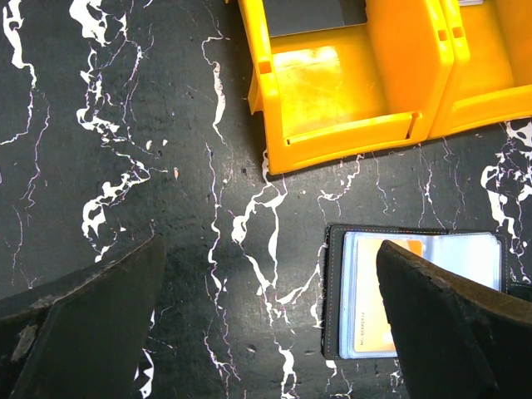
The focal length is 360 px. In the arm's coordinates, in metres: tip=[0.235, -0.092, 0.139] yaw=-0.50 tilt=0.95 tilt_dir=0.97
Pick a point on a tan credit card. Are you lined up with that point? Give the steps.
Tan credit card: at (371, 336)
Going straight down, the gripper lands at: (245, 236)
Gap right in the image ≈ 0.096 m
Gap up in the image ≈ -0.075 m
Image right, in the arm's axes = (cos(yaw), sin(yaw)) = (cos(-0.50), sin(-0.50)) = (0.878, -0.479)
Image up, in the arm's axes = (-sin(yaw), cos(yaw)) = (0.479, 0.878)
Move = gap right · image right + gap up · image up = 0.096 · (0.878, -0.479) + (-0.075) · (0.479, 0.878) = (0.048, -0.112) m
Goal = tip + move = (0.235, -0.092) + (0.048, -0.112) = (0.283, -0.204) m
Length of the move = √(0.048² + (-0.112)²) = 0.122 m
Lined up (within 0.02 m)? 0.122 ≥ 0.02, so no
